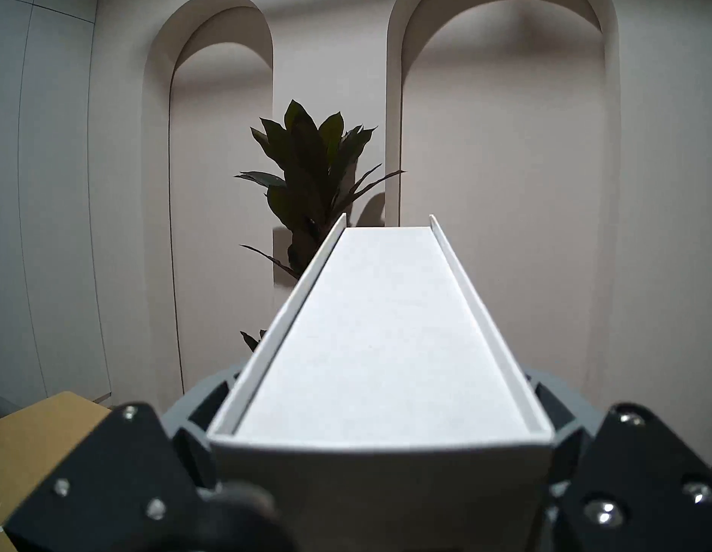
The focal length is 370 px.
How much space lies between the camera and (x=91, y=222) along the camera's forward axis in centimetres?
198.2

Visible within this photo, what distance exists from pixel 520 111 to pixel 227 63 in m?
1.41

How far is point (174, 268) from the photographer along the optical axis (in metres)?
2.06

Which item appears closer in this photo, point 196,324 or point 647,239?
point 647,239

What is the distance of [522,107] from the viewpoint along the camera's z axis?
50.01 inches

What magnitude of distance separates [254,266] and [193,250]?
0.40m

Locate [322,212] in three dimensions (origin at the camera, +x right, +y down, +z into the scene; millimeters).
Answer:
(-117, -213, 1242)

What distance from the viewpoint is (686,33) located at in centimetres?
86.3

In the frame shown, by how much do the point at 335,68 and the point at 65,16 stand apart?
5.207 ft

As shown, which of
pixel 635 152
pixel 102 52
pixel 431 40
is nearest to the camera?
pixel 635 152

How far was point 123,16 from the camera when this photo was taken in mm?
1680

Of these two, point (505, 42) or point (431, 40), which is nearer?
point (505, 42)

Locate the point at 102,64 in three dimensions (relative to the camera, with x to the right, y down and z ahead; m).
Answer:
(-1.401, -1.124, 1.769)

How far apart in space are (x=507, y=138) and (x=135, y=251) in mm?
1858

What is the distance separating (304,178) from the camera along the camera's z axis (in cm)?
110.4

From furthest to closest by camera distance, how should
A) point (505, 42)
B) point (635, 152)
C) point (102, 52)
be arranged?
1. point (102, 52)
2. point (505, 42)
3. point (635, 152)

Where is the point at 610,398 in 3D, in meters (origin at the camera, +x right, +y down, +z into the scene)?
(0.885, 0.443, 1.172)

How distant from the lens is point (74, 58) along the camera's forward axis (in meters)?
1.68

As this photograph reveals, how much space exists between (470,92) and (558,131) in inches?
14.64

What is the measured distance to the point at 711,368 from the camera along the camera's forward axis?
1.02m

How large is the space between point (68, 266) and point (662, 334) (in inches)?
106.21

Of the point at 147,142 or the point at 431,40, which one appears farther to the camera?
the point at 147,142

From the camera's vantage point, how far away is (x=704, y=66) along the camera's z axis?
0.86 meters
